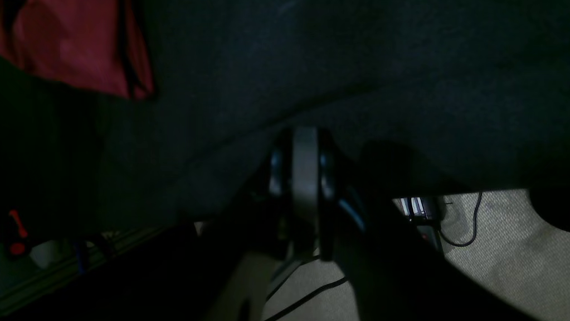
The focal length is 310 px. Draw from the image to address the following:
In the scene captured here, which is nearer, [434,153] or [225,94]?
[434,153]

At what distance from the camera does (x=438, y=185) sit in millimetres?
135

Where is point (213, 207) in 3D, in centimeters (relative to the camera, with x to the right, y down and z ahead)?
(-5.4, 3.6, 24.0)

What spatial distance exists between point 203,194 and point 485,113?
0.196 meters

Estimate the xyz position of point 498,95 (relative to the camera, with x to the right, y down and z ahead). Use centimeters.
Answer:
(8.3, -2.5, 11.3)

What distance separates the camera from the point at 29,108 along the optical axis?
1.281 ft

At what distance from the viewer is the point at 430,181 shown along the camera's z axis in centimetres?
13.8

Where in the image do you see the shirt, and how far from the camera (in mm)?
(65, 35), 267 mm

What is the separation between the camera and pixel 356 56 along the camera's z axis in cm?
14.2

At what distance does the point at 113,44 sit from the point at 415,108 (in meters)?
0.222

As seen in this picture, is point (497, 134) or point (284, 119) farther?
point (284, 119)

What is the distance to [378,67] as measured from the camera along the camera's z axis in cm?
13.8

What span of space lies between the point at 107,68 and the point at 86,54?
2.5cm

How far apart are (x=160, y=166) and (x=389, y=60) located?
8.07 inches

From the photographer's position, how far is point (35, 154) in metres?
0.427

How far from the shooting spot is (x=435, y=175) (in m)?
0.135

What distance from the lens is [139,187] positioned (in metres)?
0.298

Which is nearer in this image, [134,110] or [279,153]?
[279,153]
